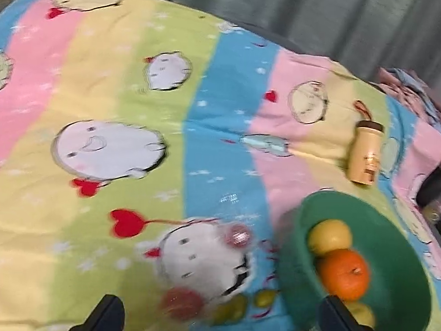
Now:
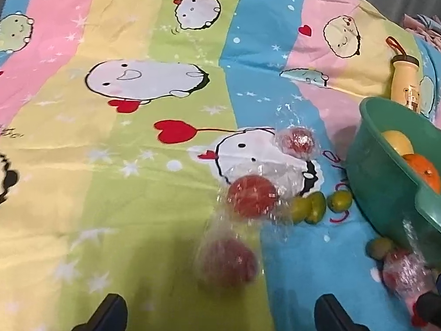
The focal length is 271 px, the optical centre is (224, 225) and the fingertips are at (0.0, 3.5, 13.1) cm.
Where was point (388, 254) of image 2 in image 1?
out of view
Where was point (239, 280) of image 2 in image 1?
out of view
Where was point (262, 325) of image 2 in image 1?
out of view
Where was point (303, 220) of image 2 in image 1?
[226, 320]
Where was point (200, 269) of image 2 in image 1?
out of view
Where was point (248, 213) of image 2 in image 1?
[176, 319]
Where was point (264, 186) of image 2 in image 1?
[191, 298]
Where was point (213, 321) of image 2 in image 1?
out of view
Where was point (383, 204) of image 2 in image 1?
[300, 303]
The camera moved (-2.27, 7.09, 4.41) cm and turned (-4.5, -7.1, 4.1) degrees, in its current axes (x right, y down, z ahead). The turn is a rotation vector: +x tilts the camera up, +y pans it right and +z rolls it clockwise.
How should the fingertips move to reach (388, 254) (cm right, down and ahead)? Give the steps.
Match in image 1: out of view, so can't triangulate
Depth by eye ≈ 18.3 cm
Right of the camera ≈ 12.8 cm
Down from the camera ≈ 2.3 cm
From the fingertips = (right, down, depth) − fingertips = (12.8, 2.3, 18.3) − (0.0, 3.5, 13.1) = (12.8, -1.2, 5.2) cm
If I closed now, would that point be between the fingertips? no
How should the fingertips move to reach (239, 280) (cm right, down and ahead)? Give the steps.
Match in image 1: out of view, so can't triangulate
Depth by eye ≈ 14.3 cm
Right of the camera = (x − centre x) × depth ÷ focal length = (239 − 224) × 14.3 ÷ 271 = 0.8 cm
Down from the camera = (y − centre y) × depth ÷ focal length = (280 − 225) × 14.3 ÷ 271 = 2.9 cm
From the fingertips = (right, down, depth) − fingertips = (0.8, 2.9, 14.3) − (0.0, 3.5, 13.1) = (0.8, -0.6, 1.2) cm
If I closed now, would that point be between the fingertips? maybe
